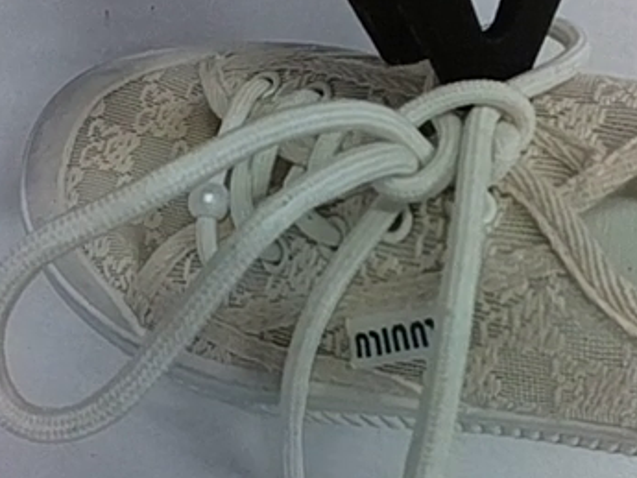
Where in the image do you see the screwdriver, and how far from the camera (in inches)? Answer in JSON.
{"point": null, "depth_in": null}

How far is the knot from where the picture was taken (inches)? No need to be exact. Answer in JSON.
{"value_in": 4}

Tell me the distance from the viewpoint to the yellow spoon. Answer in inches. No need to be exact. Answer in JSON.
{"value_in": null}

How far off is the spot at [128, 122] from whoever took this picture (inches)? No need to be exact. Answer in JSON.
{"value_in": 7}

